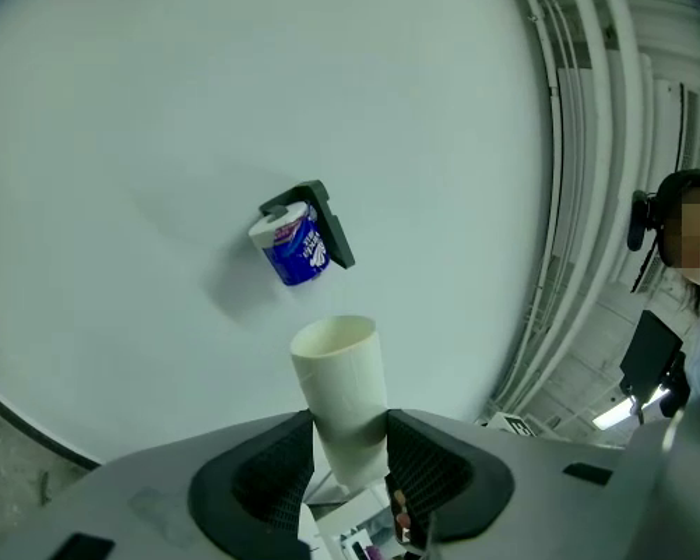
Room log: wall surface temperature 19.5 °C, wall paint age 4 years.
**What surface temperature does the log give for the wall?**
The log gives the wall's surface temperature as 19.5 °C.

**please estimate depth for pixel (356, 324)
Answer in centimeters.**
9.6

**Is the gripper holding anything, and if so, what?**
Yes, it is holding a hollow, off-white cylinder between its two black fingers.

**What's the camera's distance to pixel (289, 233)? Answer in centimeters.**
28.9

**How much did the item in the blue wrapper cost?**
Can't tell from the photo.

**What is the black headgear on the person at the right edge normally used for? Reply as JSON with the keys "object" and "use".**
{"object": "black headgear", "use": "worn on the head"}

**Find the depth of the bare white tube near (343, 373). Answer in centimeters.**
7.7

